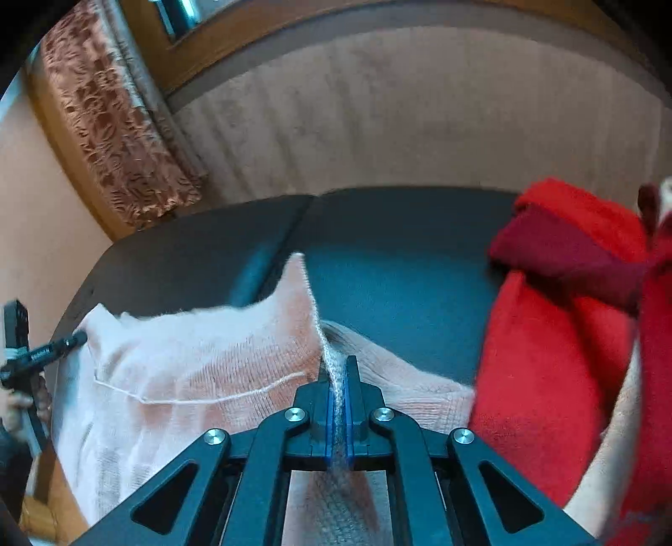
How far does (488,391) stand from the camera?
0.345ft

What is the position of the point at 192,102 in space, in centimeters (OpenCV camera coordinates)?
(-37.3, -47.5, 45.5)

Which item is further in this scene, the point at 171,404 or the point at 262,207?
the point at 262,207

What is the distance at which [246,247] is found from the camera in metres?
0.284

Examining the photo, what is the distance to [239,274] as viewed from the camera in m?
0.256

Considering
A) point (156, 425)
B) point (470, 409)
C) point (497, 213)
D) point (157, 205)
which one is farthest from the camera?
point (157, 205)

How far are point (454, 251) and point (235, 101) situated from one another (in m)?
0.577

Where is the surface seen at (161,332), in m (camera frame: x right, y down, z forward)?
(-0.169, 0.044, 0.202)

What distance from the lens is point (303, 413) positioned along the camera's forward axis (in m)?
0.072

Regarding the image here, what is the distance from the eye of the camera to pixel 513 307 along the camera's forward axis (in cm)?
13.3

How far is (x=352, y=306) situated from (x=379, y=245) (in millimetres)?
70

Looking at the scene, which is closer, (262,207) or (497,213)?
(497,213)

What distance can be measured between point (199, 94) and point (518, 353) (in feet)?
2.484

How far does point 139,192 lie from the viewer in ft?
1.849

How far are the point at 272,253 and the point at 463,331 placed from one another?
0.649ft

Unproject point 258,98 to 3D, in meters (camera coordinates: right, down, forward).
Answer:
(-0.174, -0.414, 0.433)

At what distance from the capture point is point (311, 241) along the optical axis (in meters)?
0.263

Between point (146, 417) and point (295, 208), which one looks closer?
point (146, 417)

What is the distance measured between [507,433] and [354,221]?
235 millimetres

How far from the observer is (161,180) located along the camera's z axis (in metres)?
0.525

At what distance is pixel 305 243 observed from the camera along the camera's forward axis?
263 millimetres

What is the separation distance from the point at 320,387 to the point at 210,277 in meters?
0.231

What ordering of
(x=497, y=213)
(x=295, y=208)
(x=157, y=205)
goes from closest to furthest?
(x=497, y=213)
(x=295, y=208)
(x=157, y=205)
